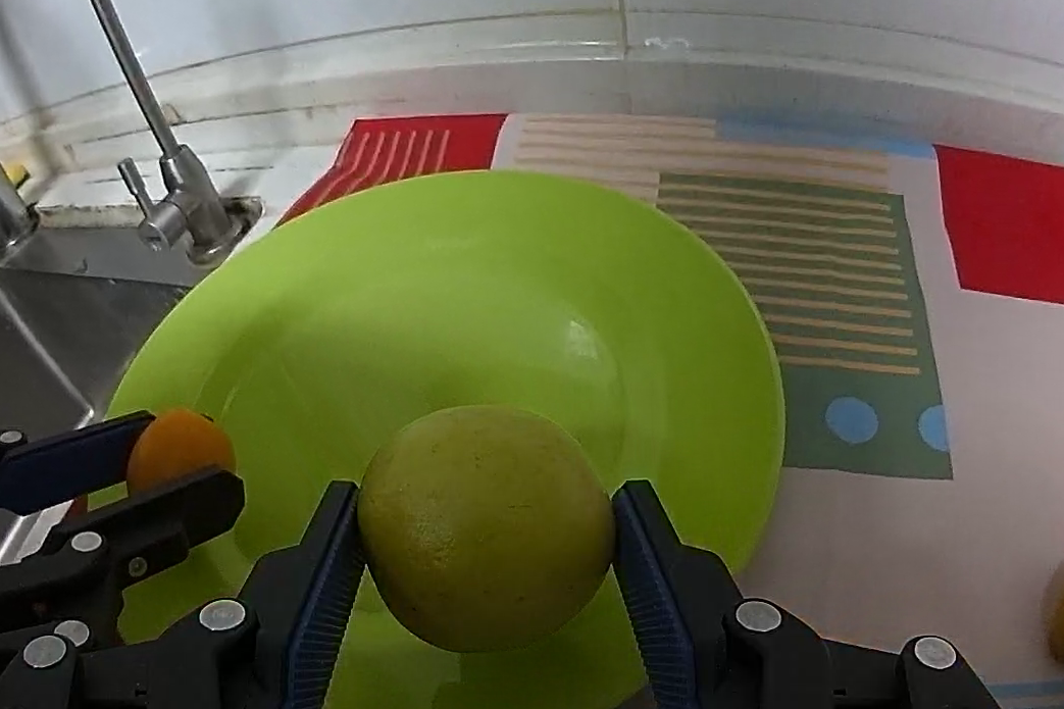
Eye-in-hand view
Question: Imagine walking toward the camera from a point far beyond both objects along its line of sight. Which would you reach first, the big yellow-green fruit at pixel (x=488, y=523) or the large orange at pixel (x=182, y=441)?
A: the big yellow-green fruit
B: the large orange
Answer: B

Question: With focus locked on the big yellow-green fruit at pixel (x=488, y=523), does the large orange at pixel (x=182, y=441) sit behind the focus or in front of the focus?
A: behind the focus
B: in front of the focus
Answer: A

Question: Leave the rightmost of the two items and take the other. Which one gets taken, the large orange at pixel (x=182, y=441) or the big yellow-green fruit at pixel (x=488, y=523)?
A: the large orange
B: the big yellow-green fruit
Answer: A

